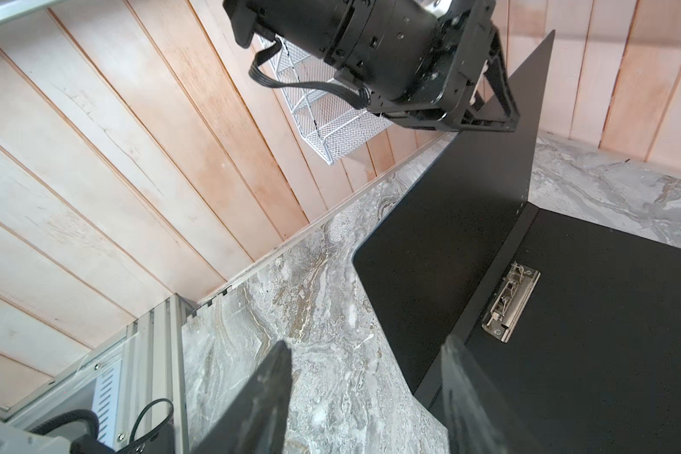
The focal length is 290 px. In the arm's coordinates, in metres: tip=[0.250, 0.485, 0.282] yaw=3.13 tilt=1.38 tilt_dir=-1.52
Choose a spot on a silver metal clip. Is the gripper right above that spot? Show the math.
Silver metal clip: at (511, 301)
Where the gripper would land: below the image
Error right in the image ≈ 0.111 m
Error up in the image ≈ 0.153 m
Image right, in the arm's axes = (cos(yaw), sin(yaw)) = (cos(3.13), sin(3.13)) = (-1.000, 0.012)
Image up, in the arm's axes = (-sin(yaw), cos(yaw)) = (-0.012, -1.000)
Move = error right × image right + error up × image up = 0.111 × (-1.000, 0.012) + 0.153 × (-0.012, -1.000) = (-0.113, -0.152) m
Target = tip + move = (0.250, 0.485) + (-0.113, -0.152) = (0.137, 0.333) m
Length of the move = √((-0.113)² + (-0.152)²) = 0.189 m
Lined up (within 0.02 m)? 0.189 ≥ 0.02, so no
